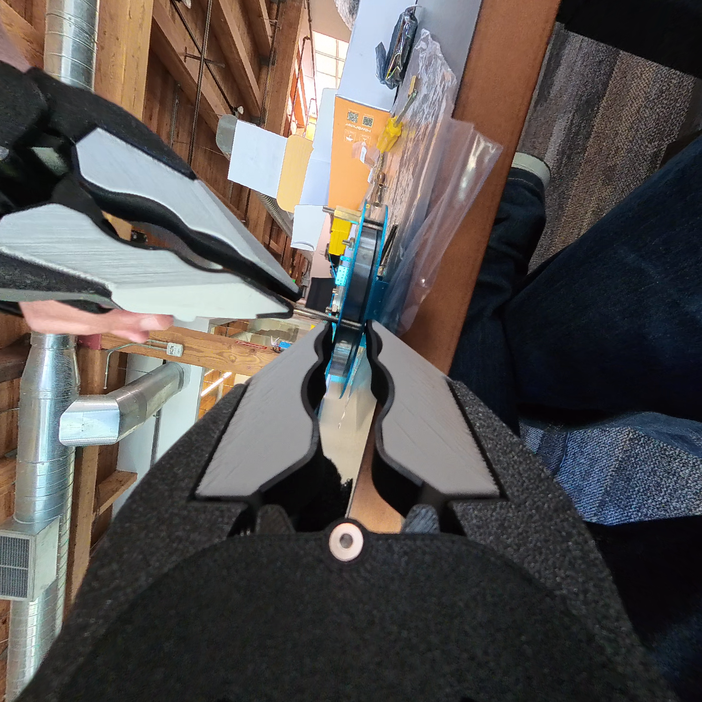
Operator: Measure how far pixel (523,680) and the black packet seen at (399,45) are from each other.
Robot: Roughly 52.9 centimeters.
Operator: How far is pixel (114,409) from me, looking through this camera?
Robot: Roughly 266.6 centimeters from the viewpoint.
Operator: Not the pixel distance, the real one: how far is the orange box seen at (353,152) from pixel (169,335)?
Robot: Roughly 281.0 centimeters in a straight line.
Operator: Estimate the real-world distance between pixel (547,282) and pixel (39,618).
Robot: About 465.1 centimeters.
Operator: depth from camera for pixel (288,492)
Robot: The depth is 6.8 centimeters.
